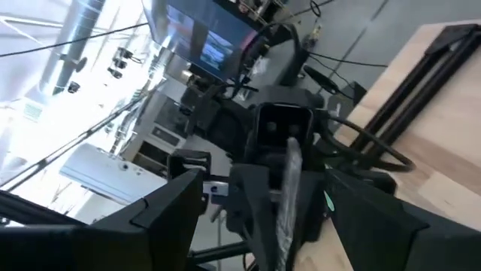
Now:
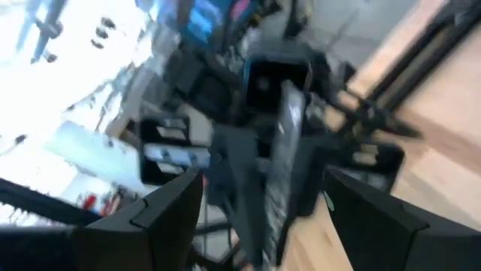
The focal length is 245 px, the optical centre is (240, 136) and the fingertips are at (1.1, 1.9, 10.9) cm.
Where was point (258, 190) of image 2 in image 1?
[270, 218]
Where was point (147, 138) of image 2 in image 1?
[174, 173]
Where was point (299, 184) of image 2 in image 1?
[304, 208]
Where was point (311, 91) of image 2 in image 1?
[314, 132]
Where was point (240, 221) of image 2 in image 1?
[256, 242]
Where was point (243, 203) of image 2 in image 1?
[257, 228]
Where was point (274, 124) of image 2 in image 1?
[283, 160]
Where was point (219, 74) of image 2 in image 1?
[234, 113]
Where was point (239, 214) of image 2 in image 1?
[254, 237]
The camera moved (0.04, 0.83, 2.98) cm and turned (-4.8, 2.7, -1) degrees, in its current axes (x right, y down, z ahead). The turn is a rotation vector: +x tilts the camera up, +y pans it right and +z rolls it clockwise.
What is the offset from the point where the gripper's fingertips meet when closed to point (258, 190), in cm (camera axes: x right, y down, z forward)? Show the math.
In image 1: (270, 218)
Lens distortion: small
Corrected for the turn = (270, 218) rotated by (4.8, -2.7, 1) degrees = (257, 196)
Shift in y = 196 - 190 = 6 px, too small to triangulate
Depth by eye ≈ 12.3 cm
Right of the camera = (x - centre x) · depth / focal length = (258 - 240) · 12.3 / 245 = 0.9 cm
Down from the camera = (y - centre y) · depth / focal length = (190 - 136) · 12.3 / 245 = 2.7 cm
Offset = (right, down, depth) - fingertips = (0.9, 2.7, 12.3) - (1.1, 1.9, 10.9) = (-0.2, 0.8, 1.4) cm
Is that point where the fingertips would close? maybe
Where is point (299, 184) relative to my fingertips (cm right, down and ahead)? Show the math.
In image 1: (304, 208)
Lens distortion: small
Corrected for the turn = (304, 208) rotated by (4.8, -2.7, 1) degrees = (290, 187)
Shift in x = 290 - 299 = -9 px, too small to triangulate
Depth by eye ≈ 15.0 cm
Right of the camera = (x - centre x) · depth / focal length = (299 - 240) · 15.0 / 245 = 3.6 cm
Down from the camera = (y - centre y) · depth / focal length = (184 - 136) · 15.0 / 245 = 2.9 cm
Offset = (right, down, depth) - fingertips = (3.6, 2.9, 15.0) - (1.1, 1.9, 10.9) = (2.5, 1.0, 4.1) cm
Is that point where the fingertips would close? no
